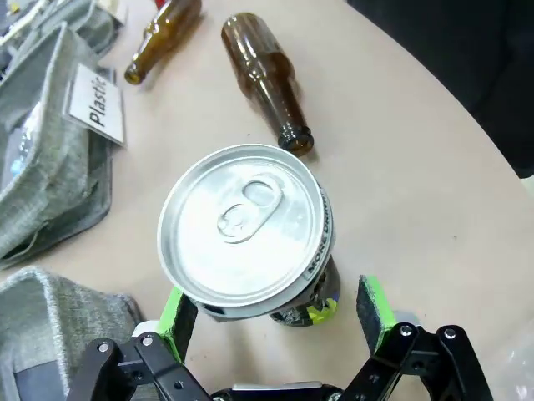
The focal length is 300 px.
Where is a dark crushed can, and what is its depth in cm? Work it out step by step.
Pixel: (247, 237)
Endpoints: (249, 144), (249, 317)
Apparent size = 317 - 144 = 173 px
True size ≈ 5.6 cm
Distance = focal length * true size / apparent size = 300 * 5.6 / 173 = 9.7 cm
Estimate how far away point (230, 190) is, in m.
0.10
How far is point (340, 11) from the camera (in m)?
0.35
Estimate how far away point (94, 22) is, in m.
0.39
